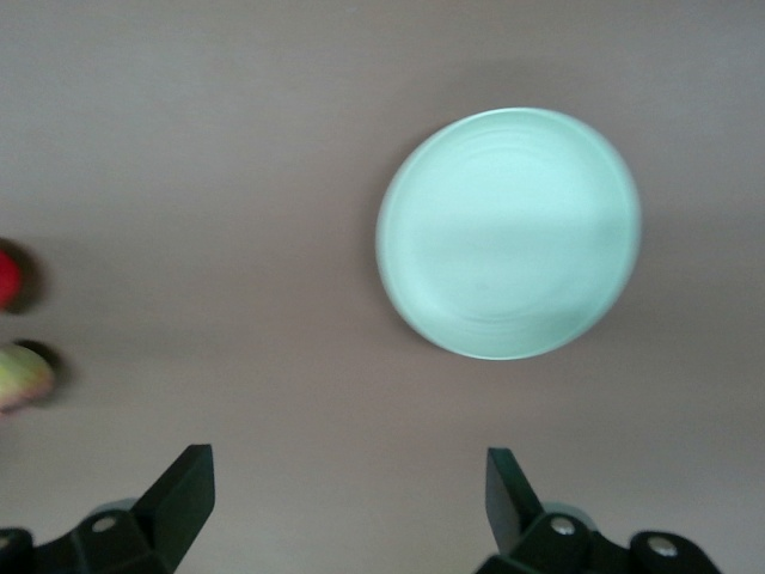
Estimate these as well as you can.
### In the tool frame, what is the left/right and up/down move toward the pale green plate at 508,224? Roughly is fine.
0.13 m right and 0.09 m up.

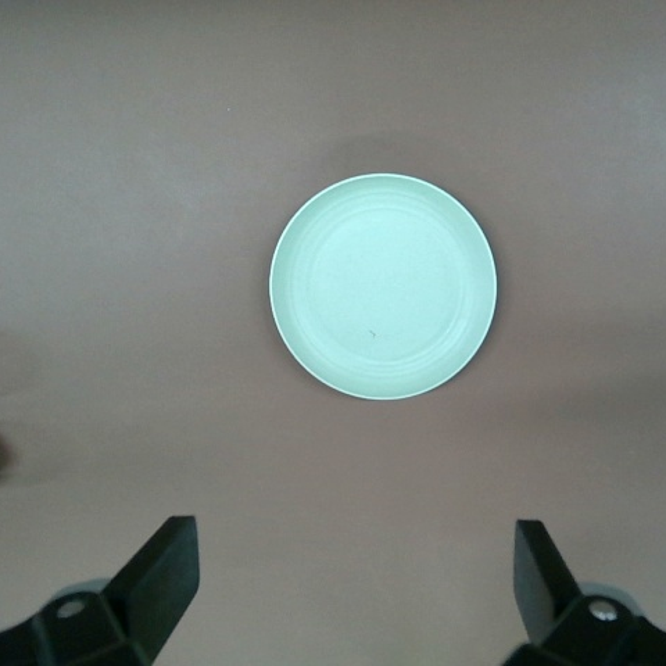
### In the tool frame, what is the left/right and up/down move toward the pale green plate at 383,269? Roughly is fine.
0.00 m right and 0.08 m up.

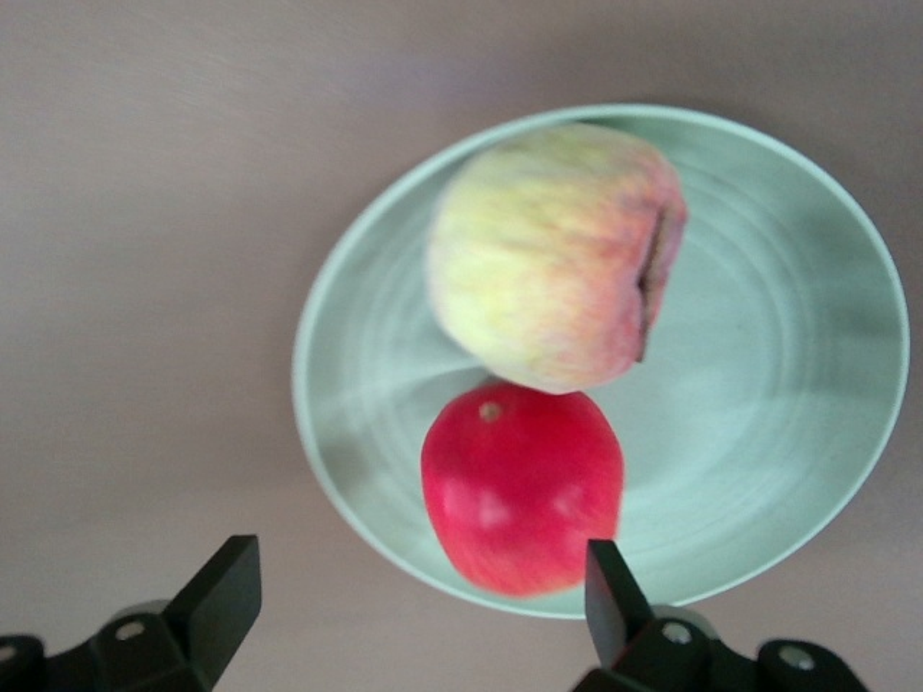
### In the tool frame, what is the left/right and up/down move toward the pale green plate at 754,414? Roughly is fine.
0.13 m right and 0.02 m up.

